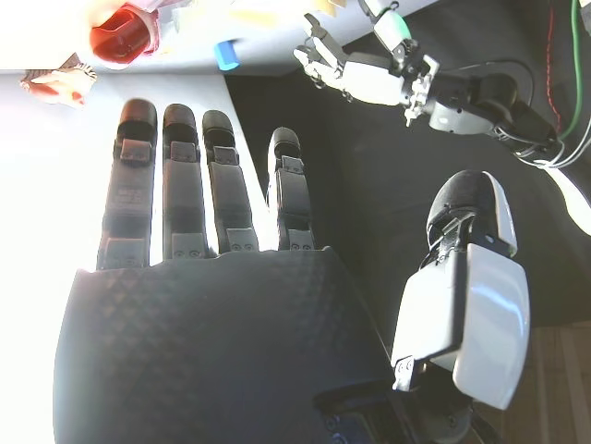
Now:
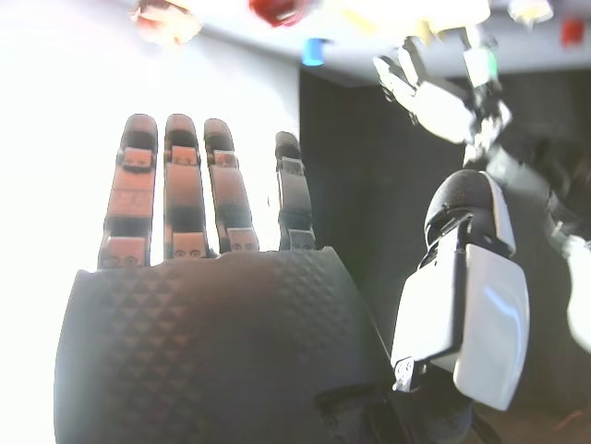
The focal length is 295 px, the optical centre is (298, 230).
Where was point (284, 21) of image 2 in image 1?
[136, 52]
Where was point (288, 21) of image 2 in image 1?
[141, 50]
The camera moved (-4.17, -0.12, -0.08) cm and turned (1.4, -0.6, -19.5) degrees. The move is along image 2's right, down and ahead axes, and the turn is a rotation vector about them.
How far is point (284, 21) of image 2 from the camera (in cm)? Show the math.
In image 1: (136, 52)
Lens distortion: too large to triangulate
Depth by eye ~ 15.7 cm
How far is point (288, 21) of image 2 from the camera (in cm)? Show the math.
In image 1: (141, 50)
Lens distortion: too large to triangulate
Depth by eye ~ 16.0 cm
